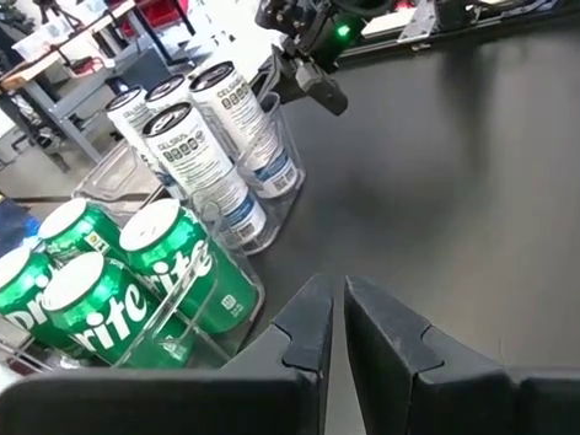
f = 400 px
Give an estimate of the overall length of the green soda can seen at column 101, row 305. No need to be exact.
13 cm

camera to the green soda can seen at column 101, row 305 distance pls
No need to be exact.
30 cm

